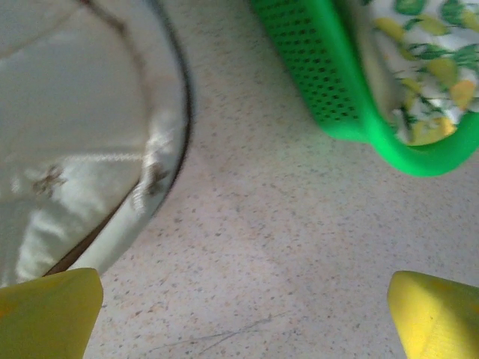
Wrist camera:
> Counting pixel columns from the left edge, does the fabric near (x=93, y=120) come before the middle column?
yes
> To hold on to the fabric near (x=93, y=120) for as long as possible while panning, which way should the camera go, left or right?
left
